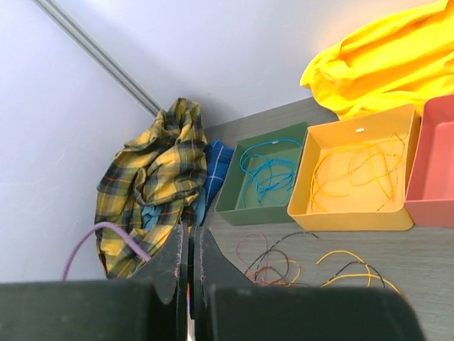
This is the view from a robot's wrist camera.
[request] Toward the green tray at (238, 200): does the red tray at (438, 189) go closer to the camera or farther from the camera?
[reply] farther
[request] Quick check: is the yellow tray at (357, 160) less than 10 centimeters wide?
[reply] nope
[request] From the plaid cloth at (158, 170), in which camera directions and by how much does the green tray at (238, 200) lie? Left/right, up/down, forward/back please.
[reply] right by 18.8 centimeters, down by 7.0 centimeters and back by 3.6 centimeters
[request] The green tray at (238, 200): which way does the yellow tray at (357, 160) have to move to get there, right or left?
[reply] left
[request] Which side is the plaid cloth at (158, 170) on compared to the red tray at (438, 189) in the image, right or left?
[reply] left
